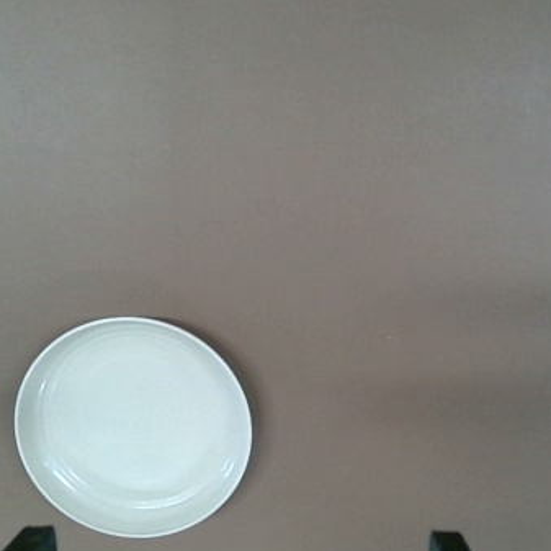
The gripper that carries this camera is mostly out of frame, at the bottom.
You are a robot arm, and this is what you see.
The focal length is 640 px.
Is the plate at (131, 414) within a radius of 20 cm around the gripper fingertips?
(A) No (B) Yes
(A)
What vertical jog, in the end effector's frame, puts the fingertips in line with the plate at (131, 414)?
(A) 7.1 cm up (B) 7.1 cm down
(B)
